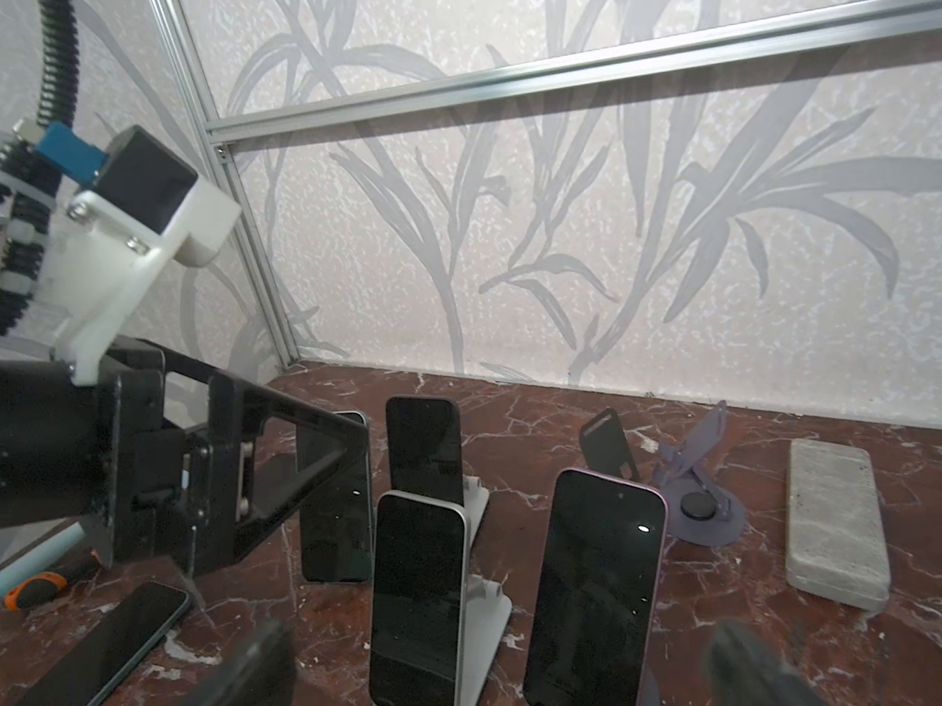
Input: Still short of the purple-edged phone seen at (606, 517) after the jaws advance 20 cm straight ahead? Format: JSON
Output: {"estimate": false}
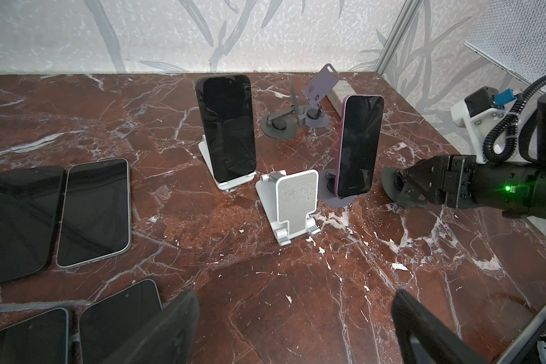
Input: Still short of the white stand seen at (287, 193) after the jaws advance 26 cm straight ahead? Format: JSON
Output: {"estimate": false}
